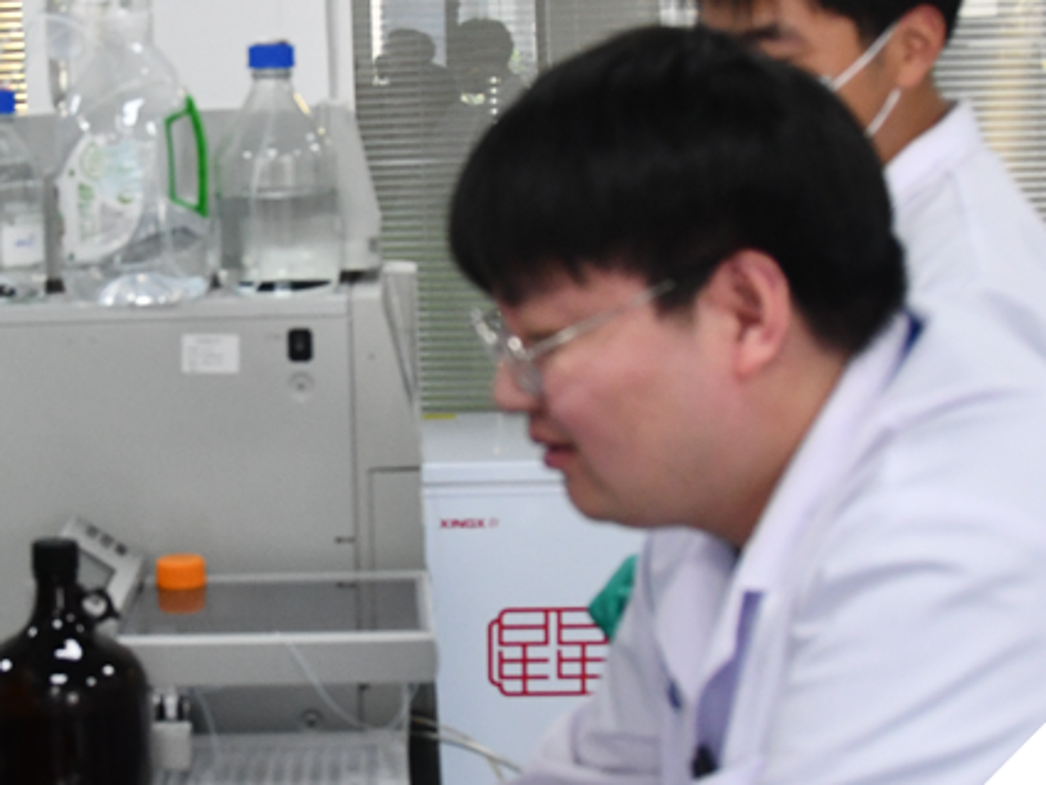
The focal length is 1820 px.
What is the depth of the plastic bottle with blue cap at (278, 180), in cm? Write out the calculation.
Edges: (262, 41), (286, 288)
Actual span ~ 23.3 cm
Apparent span = sqrt((286 - 262)**2 + (288 - 41)**2) = 248 px
Distance = focal length * actual span / apparent span = 1820 * 23.3 / 248 = 171.0 cm
